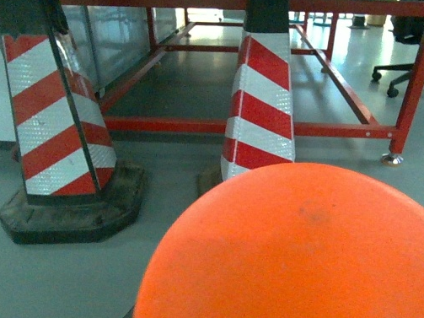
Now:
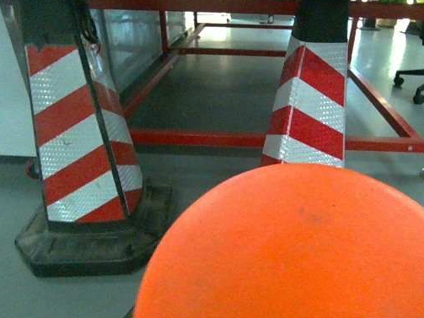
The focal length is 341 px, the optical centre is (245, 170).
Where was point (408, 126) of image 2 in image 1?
[369, 114]
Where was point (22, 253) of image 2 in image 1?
[3, 223]
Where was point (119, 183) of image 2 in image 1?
[90, 160]
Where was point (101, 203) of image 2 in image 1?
[74, 178]
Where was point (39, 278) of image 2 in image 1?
[18, 245]
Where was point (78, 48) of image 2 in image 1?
[49, 37]
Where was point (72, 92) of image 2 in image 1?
[45, 77]
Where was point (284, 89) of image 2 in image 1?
[237, 76]
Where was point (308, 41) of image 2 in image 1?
[253, 32]
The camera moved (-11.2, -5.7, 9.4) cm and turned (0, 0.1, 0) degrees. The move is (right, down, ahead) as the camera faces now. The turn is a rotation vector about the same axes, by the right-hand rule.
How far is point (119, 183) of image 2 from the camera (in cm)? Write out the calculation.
In image 1: (90, 160)
Lens distortion: small
With the camera's turn undone = (90, 160) rotated by (0, -0.1, 0) degrees = (89, 160)
Disparity in x = 89 − 119 = -30 px
Pixels from centre = 89 − 245 = -156 px
Depth = (focal length × move right − pixels from centre × move ahead) ÷ disparity = (341 × (-11.2) − (-156) × 9.4) ÷ (-30) = (-3819.2 − (-1466.4)) ÷ (-30) = -2352.8 ÷ (-30) = 78.4 cm
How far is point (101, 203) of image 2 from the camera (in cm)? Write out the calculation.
In image 1: (74, 178)
Lens distortion: small
With the camera's turn undone = (74, 178) rotated by (0, -0.1, 0) degrees = (73, 178)
Disparity in x = 73 − 101 = -28 px
Pixels from centre = 73 − 245 = -172 px
Depth = (focal length × move right − pixels from centre × move ahead) ÷ disparity = (341 × (-11.2) − (-172) × 9.4) ÷ (-28) = (-3819.2 − (-1616.8)) ÷ (-28) = -2202.4 ÷ (-28) = 78.7 cm
